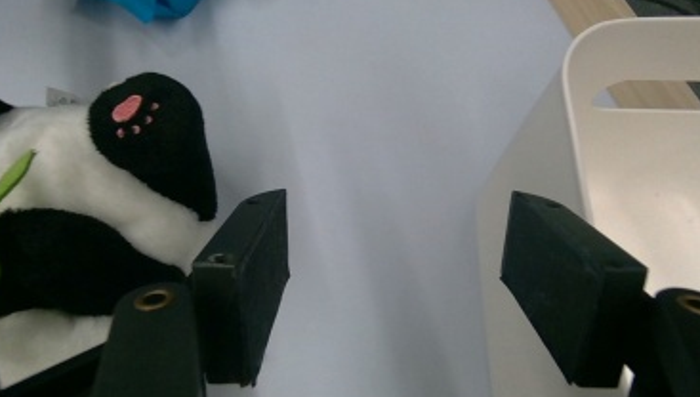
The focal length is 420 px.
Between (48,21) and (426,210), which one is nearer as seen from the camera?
(426,210)

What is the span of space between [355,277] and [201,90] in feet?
0.626

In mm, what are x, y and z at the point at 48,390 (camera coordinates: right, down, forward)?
(-44, 28, 62)

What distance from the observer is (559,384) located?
15.8 centimetres

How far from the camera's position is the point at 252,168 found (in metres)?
0.301

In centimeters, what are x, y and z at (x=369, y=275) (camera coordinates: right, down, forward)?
(1.3, 5.0, 27.3)

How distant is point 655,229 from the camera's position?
28.0 centimetres

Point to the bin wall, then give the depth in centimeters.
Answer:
(542, 151), 17.5 centimeters

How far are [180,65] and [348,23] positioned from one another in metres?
0.144

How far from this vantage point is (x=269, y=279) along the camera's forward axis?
0.087 metres

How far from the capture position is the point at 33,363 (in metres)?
0.163

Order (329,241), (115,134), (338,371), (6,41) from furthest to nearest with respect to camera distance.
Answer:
(6,41) > (329,241) > (338,371) > (115,134)

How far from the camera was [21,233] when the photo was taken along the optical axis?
0.159 m

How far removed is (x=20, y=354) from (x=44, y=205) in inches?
2.32

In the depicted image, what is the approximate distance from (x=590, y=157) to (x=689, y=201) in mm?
84

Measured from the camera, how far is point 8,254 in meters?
0.158

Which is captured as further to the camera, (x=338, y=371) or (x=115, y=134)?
(x=338, y=371)

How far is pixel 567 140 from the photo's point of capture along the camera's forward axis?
0.151 m
